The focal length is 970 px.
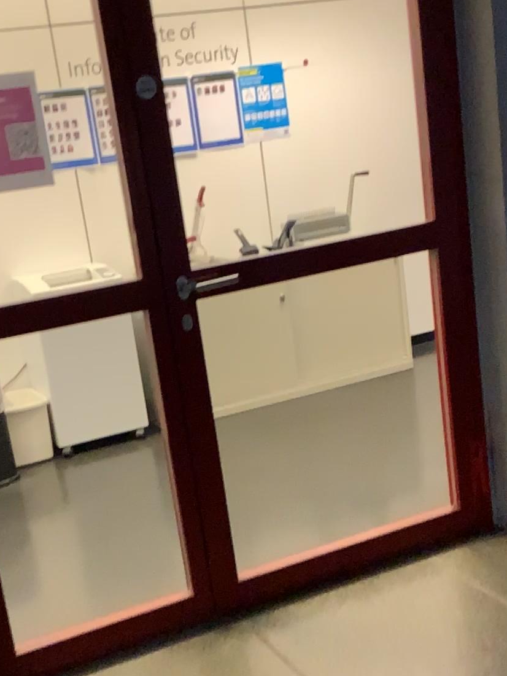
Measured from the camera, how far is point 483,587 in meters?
3.03

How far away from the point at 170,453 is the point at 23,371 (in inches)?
87.1

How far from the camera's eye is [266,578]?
305 cm

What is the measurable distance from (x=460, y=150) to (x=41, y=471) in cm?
272

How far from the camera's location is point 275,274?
3.15 metres

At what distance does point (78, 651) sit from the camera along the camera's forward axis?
2824mm

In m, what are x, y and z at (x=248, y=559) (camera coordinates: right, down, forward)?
(-0.02, 0.77, 3.34)

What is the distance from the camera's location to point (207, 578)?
9.70ft

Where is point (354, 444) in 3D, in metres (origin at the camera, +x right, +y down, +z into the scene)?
(0.48, 0.51, 4.64)

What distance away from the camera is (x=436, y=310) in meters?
3.30

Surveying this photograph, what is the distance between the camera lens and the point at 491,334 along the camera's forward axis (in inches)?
128

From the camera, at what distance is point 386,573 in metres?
3.21

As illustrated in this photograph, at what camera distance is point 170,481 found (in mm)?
2872

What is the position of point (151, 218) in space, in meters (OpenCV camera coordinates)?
(-0.29, -0.34, 2.79)
